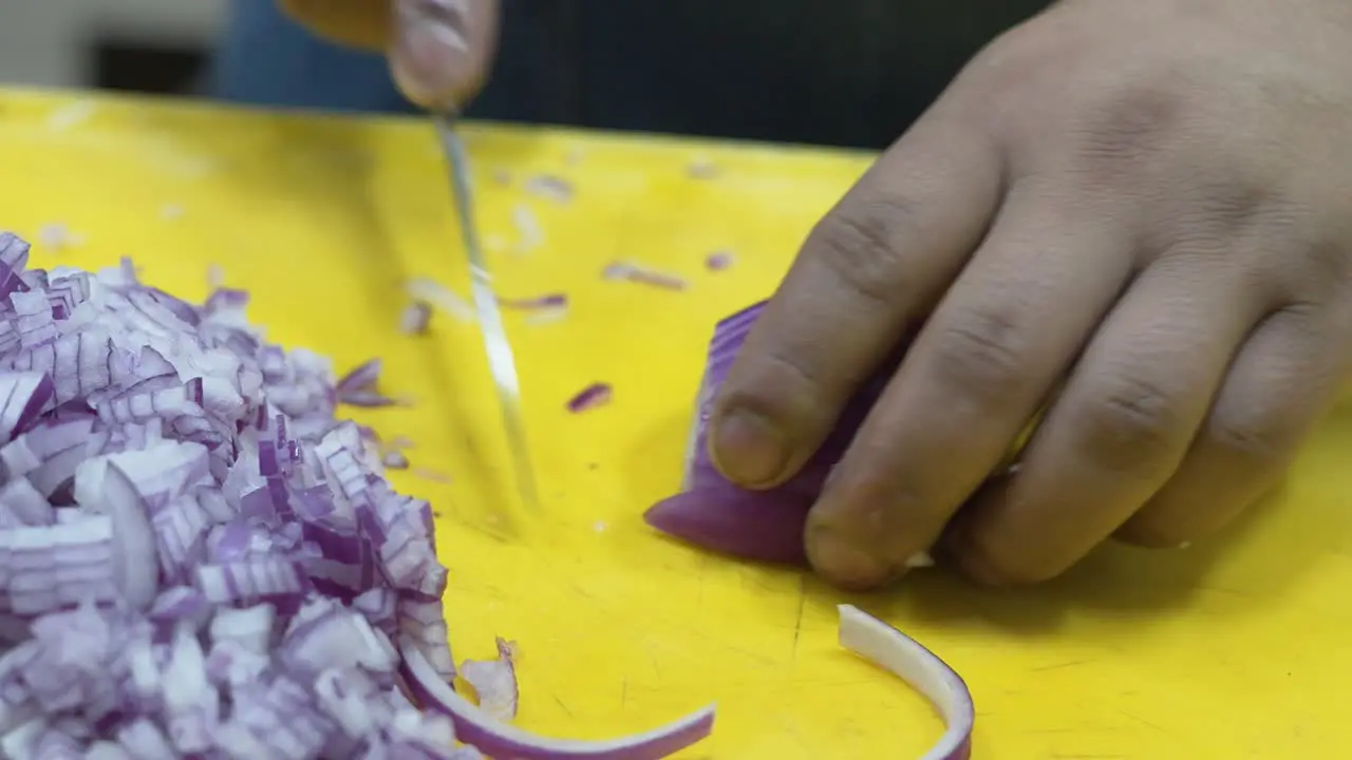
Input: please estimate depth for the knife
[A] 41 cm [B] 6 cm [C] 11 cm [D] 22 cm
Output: A
